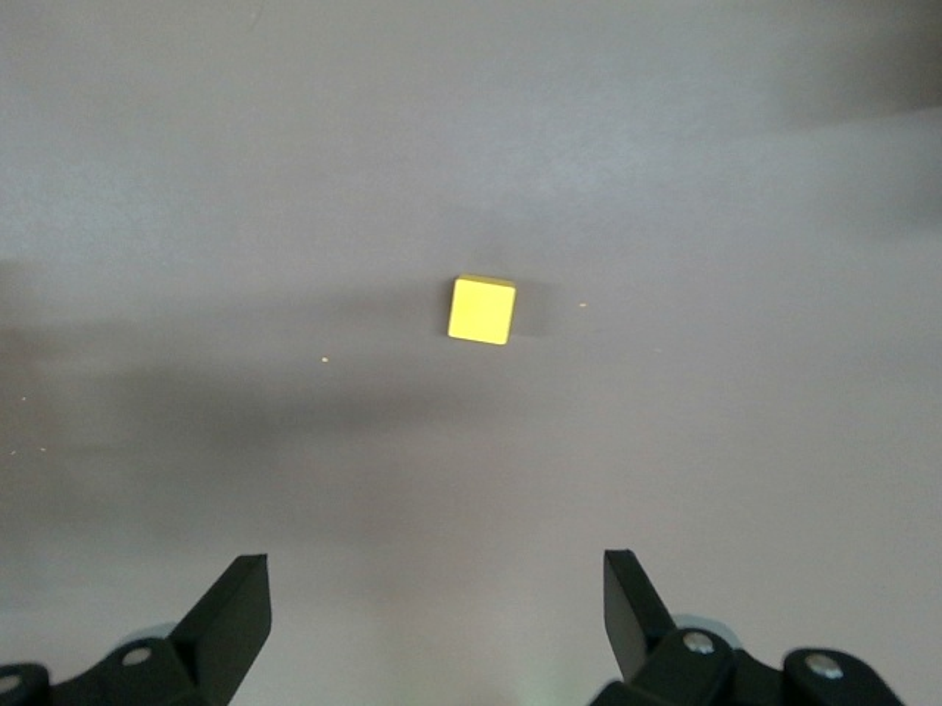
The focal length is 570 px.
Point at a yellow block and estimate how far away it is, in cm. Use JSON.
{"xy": [482, 305], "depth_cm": 47.1}
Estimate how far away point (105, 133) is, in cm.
50.0
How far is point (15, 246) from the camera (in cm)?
52.7
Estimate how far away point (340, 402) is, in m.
0.55
